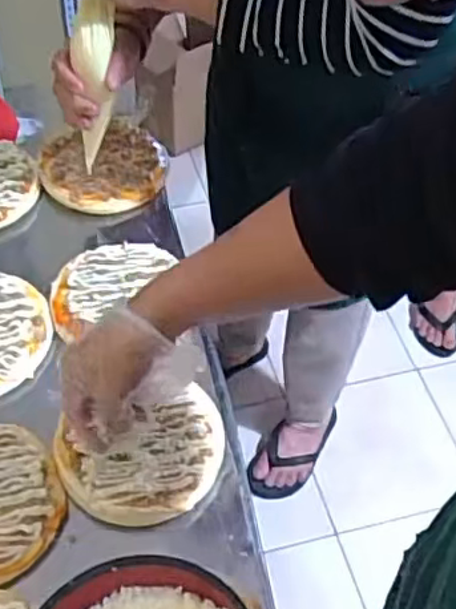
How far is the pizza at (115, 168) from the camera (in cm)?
89.8
